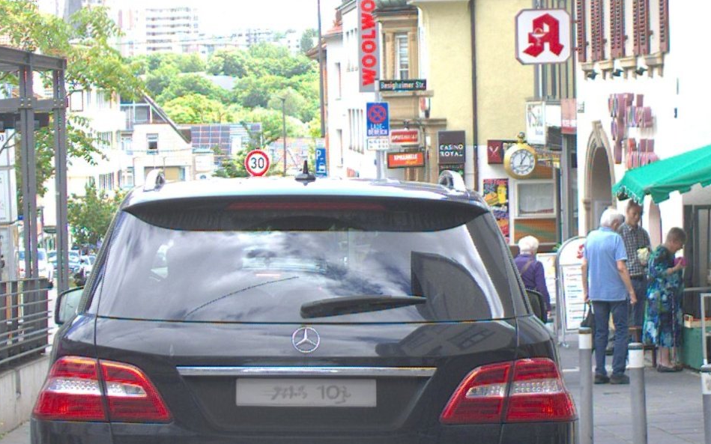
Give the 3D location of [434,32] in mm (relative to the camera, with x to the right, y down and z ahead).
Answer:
(2054, -4930, 67416)

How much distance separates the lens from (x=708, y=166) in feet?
86.7

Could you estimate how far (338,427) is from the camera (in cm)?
823

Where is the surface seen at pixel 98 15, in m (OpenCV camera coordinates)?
(-3.24, -2.59, 32.40)

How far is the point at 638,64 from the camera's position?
111ft

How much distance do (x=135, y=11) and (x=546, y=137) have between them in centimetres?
3214

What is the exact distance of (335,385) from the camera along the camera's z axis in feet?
26.6

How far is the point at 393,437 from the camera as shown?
824 centimetres

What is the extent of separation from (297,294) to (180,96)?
23.6 metres

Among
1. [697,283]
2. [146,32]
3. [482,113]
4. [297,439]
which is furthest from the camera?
[482,113]

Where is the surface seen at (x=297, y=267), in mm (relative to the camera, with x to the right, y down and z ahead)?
(-188, 147, 8234)

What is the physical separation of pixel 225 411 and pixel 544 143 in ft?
152

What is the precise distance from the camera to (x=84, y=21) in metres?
29.2

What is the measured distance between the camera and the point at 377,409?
8.23m

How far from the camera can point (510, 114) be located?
6437cm

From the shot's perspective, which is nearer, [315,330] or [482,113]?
[315,330]

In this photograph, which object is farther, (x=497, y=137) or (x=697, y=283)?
(x=497, y=137)

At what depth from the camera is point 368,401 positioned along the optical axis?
816 centimetres

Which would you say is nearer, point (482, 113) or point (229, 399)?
point (229, 399)

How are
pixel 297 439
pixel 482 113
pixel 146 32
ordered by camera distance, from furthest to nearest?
pixel 482 113 > pixel 146 32 > pixel 297 439

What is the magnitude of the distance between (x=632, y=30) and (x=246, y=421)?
27.3 metres

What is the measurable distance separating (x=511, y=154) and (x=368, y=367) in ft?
185

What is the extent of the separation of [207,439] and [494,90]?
56.5 m
